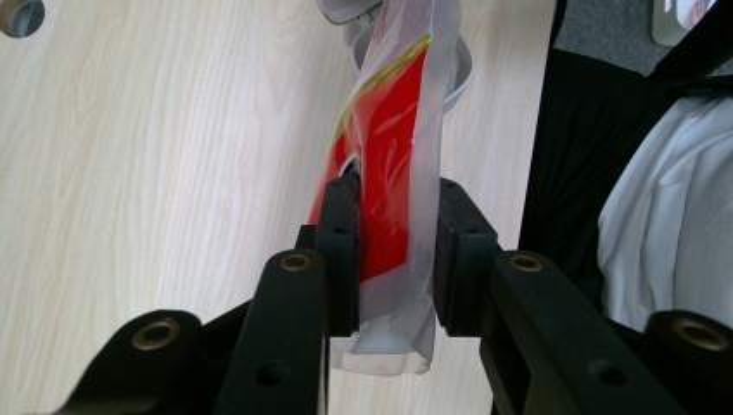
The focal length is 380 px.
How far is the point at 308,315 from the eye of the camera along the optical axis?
2.49 inches

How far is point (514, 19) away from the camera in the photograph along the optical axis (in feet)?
1.183

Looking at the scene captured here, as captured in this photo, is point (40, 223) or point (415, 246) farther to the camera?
point (40, 223)

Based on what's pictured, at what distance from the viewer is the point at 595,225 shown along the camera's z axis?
40.3 cm

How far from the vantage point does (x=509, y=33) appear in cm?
36.0

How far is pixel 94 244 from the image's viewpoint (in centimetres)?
34.9

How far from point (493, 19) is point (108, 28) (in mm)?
377

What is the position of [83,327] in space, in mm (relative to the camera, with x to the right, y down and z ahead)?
(-260, 111, 343)

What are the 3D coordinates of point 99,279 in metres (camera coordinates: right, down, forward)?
(-0.248, 0.067, 0.347)

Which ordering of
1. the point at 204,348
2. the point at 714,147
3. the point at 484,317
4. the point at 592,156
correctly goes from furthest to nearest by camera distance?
the point at 592,156 > the point at 714,147 > the point at 484,317 > the point at 204,348

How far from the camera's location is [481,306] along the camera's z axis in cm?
8.7

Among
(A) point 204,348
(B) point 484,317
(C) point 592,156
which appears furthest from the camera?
(C) point 592,156

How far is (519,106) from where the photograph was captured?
354mm

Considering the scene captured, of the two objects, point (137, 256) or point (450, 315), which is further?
point (137, 256)

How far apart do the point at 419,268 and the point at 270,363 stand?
0.046 m

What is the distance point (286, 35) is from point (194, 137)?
132mm

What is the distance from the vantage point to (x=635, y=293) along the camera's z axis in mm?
350

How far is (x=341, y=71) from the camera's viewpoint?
35.9 cm

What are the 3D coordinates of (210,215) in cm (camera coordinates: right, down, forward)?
(-14.6, 0.7, 35.0)

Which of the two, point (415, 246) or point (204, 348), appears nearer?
point (204, 348)

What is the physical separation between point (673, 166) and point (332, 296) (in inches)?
15.90

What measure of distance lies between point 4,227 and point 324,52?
13.56 inches

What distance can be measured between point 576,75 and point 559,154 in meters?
0.101
